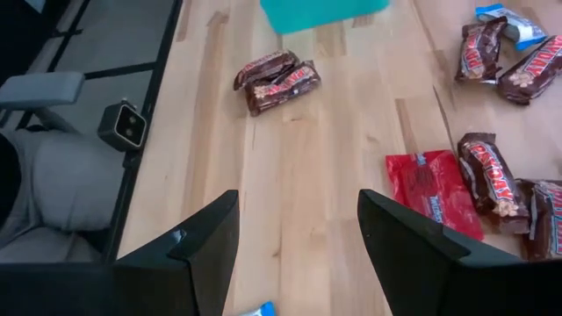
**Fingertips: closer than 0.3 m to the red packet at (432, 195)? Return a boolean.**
true

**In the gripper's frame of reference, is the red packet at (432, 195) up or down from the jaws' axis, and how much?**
down 0.069 m

